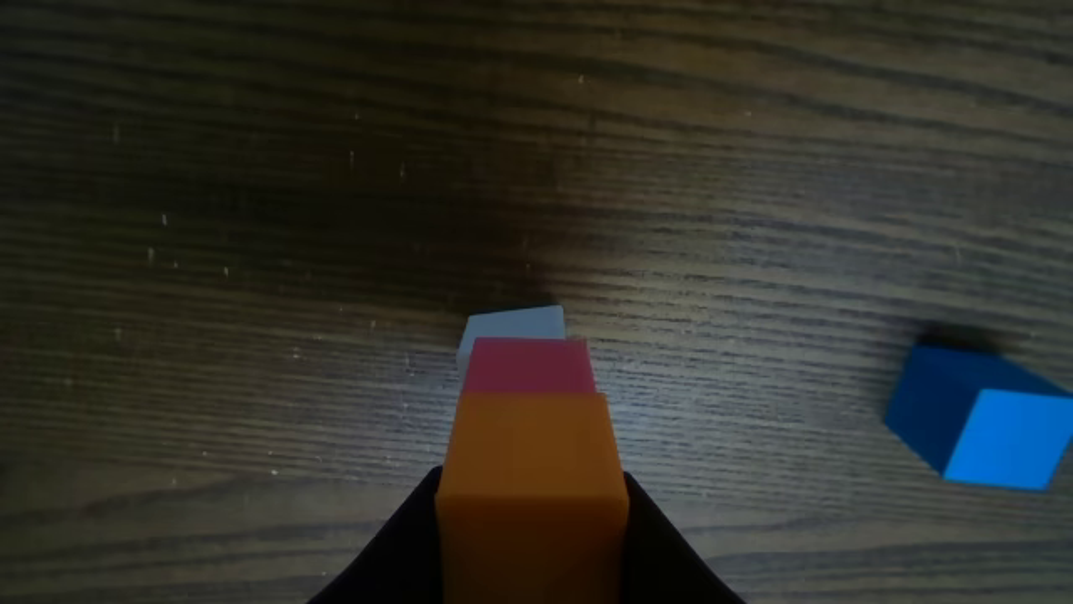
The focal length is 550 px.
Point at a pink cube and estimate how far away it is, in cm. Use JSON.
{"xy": [527, 364], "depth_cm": 10.9}
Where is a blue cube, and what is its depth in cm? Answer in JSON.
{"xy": [976, 416], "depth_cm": 12.9}
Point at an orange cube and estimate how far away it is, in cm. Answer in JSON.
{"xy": [532, 479], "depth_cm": 7.8}
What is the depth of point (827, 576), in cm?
17.9
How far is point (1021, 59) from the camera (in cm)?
12.9
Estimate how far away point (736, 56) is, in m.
0.13
